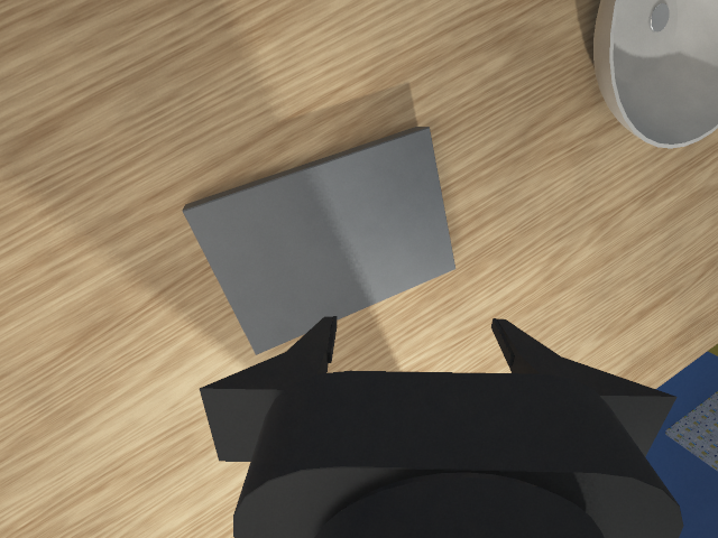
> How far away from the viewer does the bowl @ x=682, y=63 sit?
The bowl @ x=682, y=63 sits about 32.2 cm away.
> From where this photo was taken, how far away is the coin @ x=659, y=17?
That's 30.3 cm.
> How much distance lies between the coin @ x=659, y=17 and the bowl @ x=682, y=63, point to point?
It comes to 5.0 cm.
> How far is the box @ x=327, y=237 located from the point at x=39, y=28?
About 18.7 cm apart.
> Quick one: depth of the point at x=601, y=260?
Looks like 38.8 cm.
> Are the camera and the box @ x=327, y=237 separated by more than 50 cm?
No.
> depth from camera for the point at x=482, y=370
Its depth is about 38.9 cm.
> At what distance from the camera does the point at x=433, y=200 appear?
I'd say 27.8 cm.
